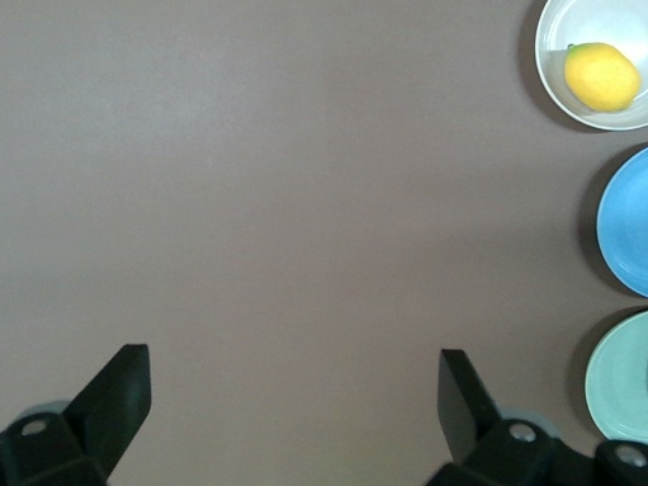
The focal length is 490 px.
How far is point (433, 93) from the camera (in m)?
0.591
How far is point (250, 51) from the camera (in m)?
0.592
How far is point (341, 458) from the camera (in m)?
0.649
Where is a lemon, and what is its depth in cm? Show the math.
Location: (599, 74)
Opposite edges: (602, 43), (602, 111)
Size in pixels = 111 - 43 = 68 px
True size: about 7.2 cm
Depth = focal length * true size / size in pixels = 490 * 7.2 / 68 = 51.9 cm
